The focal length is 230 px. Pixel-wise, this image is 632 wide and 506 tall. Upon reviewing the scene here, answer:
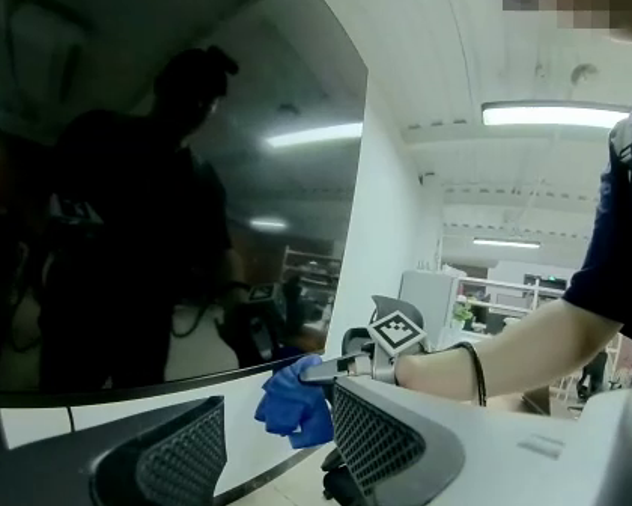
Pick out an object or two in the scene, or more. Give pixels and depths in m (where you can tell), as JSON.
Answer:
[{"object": "screen", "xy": [20, 198]}, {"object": "cloth", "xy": [297, 405], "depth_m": 0.283}]

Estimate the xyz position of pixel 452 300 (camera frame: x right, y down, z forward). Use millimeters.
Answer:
(1292, 421, 2008)

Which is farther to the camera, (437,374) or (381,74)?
(381,74)

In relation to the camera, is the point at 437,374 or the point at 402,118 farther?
the point at 402,118

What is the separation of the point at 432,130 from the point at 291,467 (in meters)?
3.091

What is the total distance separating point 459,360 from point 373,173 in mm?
1578

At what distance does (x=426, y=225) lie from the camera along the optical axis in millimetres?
2957

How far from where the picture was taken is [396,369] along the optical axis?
0.286m

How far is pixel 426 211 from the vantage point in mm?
3001

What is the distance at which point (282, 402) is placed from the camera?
0.283m

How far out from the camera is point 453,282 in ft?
6.674

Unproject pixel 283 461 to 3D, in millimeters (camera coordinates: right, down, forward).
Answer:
(-146, 1227, 1017)

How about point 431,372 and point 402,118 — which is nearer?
point 431,372

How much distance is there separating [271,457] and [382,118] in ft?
8.391

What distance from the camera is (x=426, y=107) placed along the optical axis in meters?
1.922

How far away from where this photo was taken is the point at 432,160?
8.751ft

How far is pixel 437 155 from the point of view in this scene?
2557 millimetres

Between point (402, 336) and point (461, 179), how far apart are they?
3.406 m
